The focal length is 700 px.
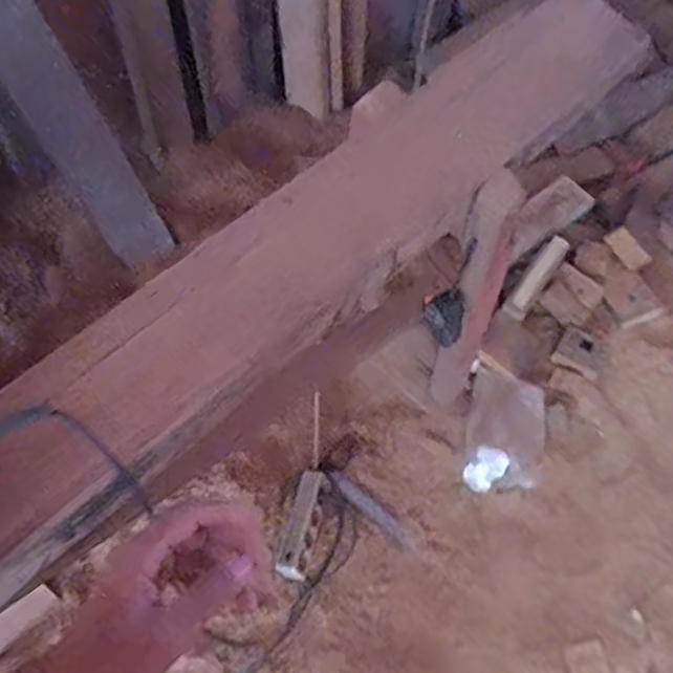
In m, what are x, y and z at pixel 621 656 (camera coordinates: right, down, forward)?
(0.526, 0.592, 1.288)

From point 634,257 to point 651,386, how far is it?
0.281 m

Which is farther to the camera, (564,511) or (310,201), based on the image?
(564,511)

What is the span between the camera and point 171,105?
130.6cm

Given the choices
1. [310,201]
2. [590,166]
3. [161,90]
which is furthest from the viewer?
[590,166]

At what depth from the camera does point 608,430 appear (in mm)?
1488

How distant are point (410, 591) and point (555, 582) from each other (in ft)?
0.926

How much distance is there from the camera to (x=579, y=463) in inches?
57.60

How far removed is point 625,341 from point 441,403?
0.450 meters

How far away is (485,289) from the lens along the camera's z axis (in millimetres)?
1485

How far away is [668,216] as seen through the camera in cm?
170.1

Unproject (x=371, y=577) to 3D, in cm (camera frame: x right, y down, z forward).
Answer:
(6.7, 45.6, 132.0)

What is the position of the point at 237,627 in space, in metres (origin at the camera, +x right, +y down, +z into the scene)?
(-0.175, 0.515, 1.233)

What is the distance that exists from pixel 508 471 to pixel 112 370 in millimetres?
947

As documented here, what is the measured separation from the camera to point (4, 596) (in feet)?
2.030

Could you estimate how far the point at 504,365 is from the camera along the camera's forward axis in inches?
58.27

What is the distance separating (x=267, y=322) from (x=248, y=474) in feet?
2.340

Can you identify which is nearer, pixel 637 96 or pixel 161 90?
pixel 161 90

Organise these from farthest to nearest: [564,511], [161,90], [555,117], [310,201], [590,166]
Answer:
1. [590,166]
2. [564,511]
3. [161,90]
4. [555,117]
5. [310,201]

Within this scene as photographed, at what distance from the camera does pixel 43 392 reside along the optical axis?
653mm

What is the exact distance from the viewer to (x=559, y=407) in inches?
59.28

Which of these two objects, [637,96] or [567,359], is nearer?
[567,359]

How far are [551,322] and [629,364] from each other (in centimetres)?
19.1
